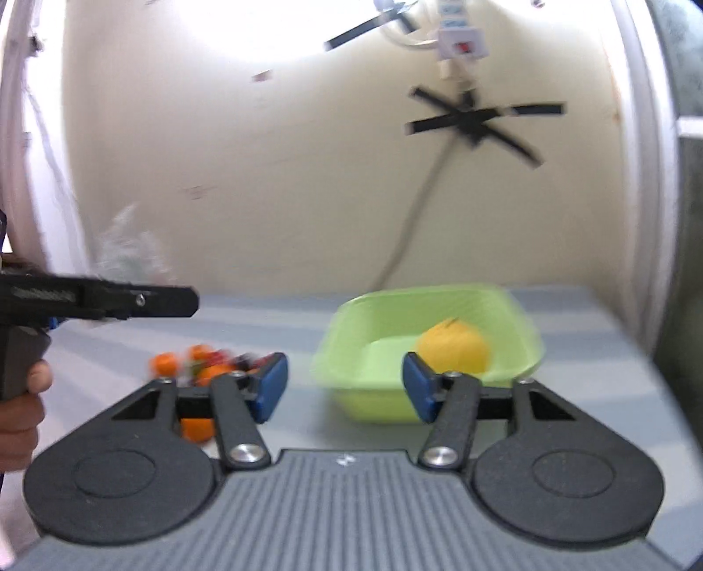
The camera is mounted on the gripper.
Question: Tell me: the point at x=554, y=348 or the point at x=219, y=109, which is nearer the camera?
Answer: point at x=554, y=348

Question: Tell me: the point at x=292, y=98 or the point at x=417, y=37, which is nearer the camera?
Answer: point at x=417, y=37

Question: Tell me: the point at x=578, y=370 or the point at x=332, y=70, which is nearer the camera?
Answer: point at x=578, y=370

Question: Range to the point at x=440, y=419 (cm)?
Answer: 7.0

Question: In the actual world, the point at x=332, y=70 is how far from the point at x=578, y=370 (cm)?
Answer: 51.0

